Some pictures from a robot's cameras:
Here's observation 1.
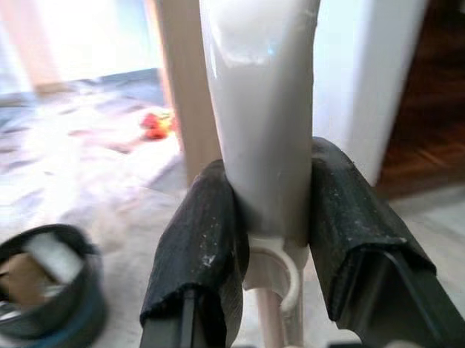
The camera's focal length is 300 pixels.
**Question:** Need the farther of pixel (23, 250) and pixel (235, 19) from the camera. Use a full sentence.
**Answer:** Looking at pixel (23, 250) and pixel (235, 19), the one further back is pixel (23, 250).

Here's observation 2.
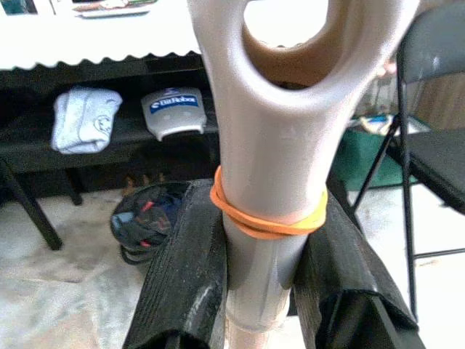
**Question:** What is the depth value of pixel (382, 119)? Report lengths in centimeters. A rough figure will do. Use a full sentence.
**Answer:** The camera depth at pixel (382, 119) is 127 cm.

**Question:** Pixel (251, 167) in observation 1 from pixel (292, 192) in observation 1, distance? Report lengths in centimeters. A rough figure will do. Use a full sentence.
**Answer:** The straight-line distance between pixel (251, 167) in observation 1 and pixel (292, 192) in observation 1 is 1 cm.

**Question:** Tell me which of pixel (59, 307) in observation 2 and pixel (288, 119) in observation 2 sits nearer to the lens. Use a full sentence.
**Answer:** Checking pixel (59, 307) in observation 2 against pixel (288, 119) in observation 2, the one with less depth is pixel (288, 119) in observation 2.

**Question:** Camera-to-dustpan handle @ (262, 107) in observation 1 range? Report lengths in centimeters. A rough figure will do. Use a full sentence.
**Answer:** From the lens, the dustpan handle @ (262, 107) in observation 1 is about 6 cm away.

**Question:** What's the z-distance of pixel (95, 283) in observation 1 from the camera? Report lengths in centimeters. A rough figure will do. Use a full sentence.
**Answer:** From where the picture was taken, pixel (95, 283) in observation 1 is about 79 cm away.

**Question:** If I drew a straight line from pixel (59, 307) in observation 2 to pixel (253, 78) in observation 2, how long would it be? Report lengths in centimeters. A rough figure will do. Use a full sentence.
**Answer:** distance from pixel (59, 307) in observation 2 to pixel (253, 78) in observation 2 is roughly 109 cm

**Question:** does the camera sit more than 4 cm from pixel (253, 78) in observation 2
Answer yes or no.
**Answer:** yes

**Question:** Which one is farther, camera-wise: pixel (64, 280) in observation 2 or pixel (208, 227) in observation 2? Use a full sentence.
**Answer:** Comparing pixel (64, 280) in observation 2 with pixel (208, 227) in observation 2, the object at greater depth is pixel (64, 280) in observation 2.

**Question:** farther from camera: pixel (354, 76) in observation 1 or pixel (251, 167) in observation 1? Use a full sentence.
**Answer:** Looking at pixel (354, 76) in observation 1 and pixel (251, 167) in observation 1, the one further back is pixel (354, 76) in observation 1.

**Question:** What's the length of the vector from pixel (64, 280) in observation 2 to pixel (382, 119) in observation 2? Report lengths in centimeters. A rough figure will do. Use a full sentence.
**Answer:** Between pixel (64, 280) in observation 2 and pixel (382, 119) in observation 2, the distance is 136 cm.

